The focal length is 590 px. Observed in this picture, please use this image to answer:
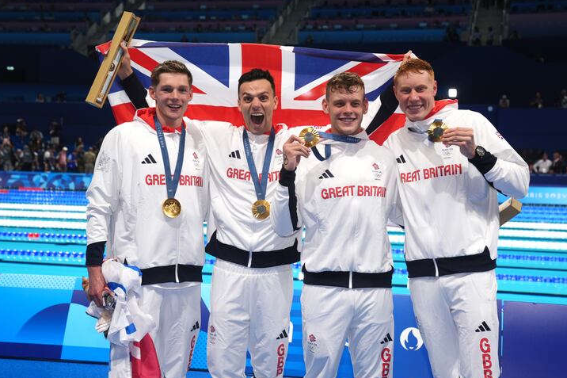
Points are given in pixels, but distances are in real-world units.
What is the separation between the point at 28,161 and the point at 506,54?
51.6 feet

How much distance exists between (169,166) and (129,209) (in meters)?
0.31

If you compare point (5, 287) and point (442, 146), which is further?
point (5, 287)

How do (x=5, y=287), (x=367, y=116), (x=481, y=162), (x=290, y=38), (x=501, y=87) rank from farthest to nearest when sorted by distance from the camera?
(x=290, y=38)
(x=501, y=87)
(x=5, y=287)
(x=367, y=116)
(x=481, y=162)

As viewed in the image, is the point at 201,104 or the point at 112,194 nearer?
the point at 112,194

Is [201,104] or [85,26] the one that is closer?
[201,104]

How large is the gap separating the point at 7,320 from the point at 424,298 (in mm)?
3302

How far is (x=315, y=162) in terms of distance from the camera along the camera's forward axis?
119 inches

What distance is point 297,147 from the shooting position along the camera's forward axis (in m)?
2.78

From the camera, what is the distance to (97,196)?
10.2ft

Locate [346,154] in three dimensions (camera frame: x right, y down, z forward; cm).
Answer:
(32, -18, 301)

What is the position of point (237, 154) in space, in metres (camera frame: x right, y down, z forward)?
(-0.24, -0.19, 3.19)

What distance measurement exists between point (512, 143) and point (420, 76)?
16.4 metres

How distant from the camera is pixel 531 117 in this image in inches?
710

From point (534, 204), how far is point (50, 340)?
1101cm

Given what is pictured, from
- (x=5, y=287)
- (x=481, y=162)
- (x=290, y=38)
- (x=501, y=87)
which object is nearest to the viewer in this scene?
(x=481, y=162)

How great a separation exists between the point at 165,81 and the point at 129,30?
0.50 m

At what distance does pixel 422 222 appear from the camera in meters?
2.92

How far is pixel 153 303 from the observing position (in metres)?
3.03

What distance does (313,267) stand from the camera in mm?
2906

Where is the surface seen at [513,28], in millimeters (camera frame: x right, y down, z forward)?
(8726, -6067, 22320)

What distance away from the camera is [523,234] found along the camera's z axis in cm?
896

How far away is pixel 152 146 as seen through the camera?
314 centimetres
